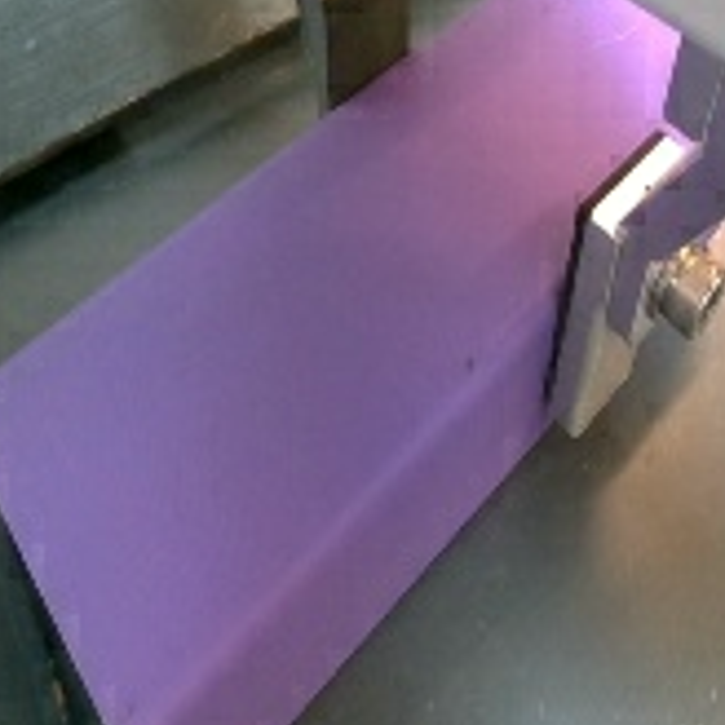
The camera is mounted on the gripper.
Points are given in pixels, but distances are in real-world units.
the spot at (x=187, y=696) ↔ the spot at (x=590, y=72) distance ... 131 millimetres.
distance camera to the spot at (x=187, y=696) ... 102 millimetres.
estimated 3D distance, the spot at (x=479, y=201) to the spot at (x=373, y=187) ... 22 millimetres.
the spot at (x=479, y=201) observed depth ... 143 millimetres.
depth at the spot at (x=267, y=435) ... 120 millimetres.
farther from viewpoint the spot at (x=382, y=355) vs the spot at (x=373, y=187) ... The spot at (x=373, y=187).
